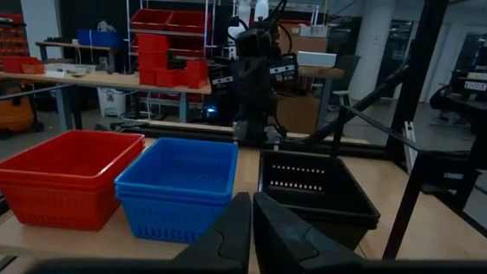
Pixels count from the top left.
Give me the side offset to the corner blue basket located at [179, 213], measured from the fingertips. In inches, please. For the corner blue basket located at [179, 213]: 2.3 inches to the left.
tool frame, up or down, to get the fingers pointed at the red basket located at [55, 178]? To aim directly at the red basket located at [55, 178], the end effector must shift, in its own frame, down.
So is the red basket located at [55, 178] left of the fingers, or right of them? That's left.
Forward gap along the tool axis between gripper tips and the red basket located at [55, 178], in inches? Around 5.9 inches to go.
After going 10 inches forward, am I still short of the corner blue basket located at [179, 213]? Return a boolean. false
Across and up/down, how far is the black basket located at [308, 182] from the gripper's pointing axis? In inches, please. To line the gripper up with the black basket located at [308, 182] in its own frame, it should move 4.0 inches to the right and 4.5 inches down.
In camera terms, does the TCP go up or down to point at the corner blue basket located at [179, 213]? Down in the wrist-cam view.
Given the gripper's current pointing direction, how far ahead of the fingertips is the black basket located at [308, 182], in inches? About 10.6 inches along the axis.
